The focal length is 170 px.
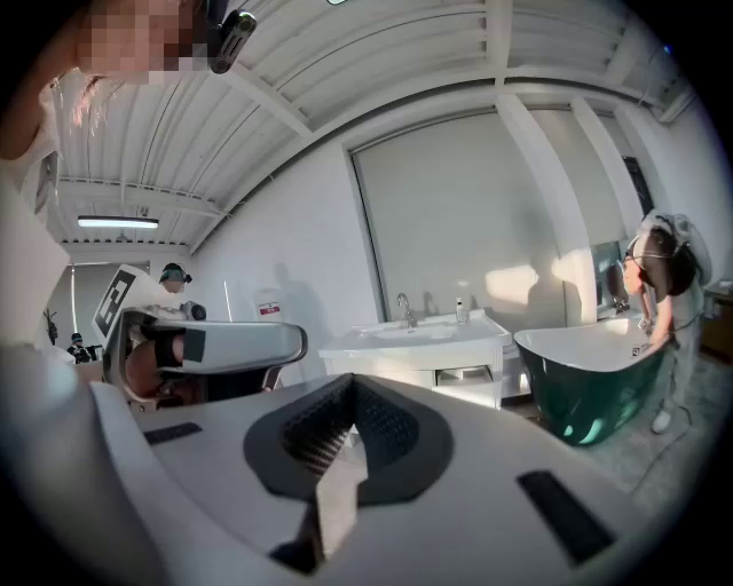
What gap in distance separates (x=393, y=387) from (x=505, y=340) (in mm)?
760

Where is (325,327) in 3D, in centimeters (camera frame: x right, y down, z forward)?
(-31.7, 31.4, 151.7)

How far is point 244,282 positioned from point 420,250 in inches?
83.62

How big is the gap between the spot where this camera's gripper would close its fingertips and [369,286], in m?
1.217

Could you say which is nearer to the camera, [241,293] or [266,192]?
[266,192]

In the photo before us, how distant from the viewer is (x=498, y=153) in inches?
37.75

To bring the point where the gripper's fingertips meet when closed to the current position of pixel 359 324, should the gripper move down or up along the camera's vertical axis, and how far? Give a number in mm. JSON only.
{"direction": "down", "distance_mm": 201}

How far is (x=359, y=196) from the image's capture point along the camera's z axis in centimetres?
140.6

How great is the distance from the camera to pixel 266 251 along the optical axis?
5.873 ft

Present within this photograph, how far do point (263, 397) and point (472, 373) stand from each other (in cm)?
98.2

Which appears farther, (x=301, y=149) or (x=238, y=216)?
(x=238, y=216)

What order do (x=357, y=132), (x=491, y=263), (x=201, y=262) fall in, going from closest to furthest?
1. (x=491, y=263)
2. (x=357, y=132)
3. (x=201, y=262)

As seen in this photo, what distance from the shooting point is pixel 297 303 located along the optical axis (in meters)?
1.635

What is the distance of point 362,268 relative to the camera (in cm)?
133.1

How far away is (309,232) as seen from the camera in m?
1.518

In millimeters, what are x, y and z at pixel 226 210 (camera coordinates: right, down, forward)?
(-1884, -1161, 1921)

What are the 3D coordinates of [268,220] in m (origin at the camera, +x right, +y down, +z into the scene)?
(-1.056, -0.831, 1.758)

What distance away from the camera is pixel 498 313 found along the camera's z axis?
3.504ft

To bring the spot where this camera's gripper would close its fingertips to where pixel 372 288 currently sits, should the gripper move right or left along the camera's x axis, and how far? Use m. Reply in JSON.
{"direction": "right", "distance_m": 0.095}

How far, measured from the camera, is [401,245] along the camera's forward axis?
1.338 metres

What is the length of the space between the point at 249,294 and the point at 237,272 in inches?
16.33

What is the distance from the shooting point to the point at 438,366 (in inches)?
28.76

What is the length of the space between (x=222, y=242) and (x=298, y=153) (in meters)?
1.817

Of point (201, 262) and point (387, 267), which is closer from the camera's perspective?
point (387, 267)

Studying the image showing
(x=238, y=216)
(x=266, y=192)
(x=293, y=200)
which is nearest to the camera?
(x=293, y=200)

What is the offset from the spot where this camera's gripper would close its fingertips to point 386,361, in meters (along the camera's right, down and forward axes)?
(0.134, 0.289, 0.722)

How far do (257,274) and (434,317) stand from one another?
1.941 m
